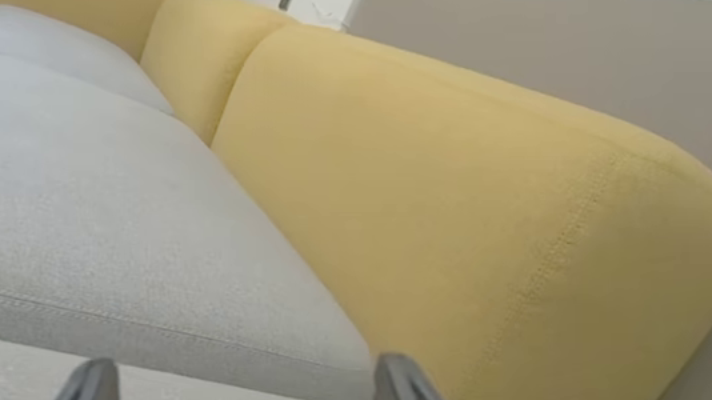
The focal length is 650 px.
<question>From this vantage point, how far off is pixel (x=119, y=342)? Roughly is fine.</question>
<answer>22 inches.</answer>
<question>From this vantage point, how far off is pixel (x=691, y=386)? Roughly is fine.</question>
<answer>33 inches.</answer>
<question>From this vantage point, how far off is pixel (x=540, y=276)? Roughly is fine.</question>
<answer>28 inches.</answer>
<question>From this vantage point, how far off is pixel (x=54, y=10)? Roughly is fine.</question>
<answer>101 inches.</answer>
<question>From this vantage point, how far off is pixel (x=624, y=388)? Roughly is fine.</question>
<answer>31 inches.</answer>
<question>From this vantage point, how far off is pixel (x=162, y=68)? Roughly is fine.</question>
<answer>89 inches.</answer>
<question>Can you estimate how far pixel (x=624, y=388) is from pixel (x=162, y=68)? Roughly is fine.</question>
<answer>74 inches.</answer>
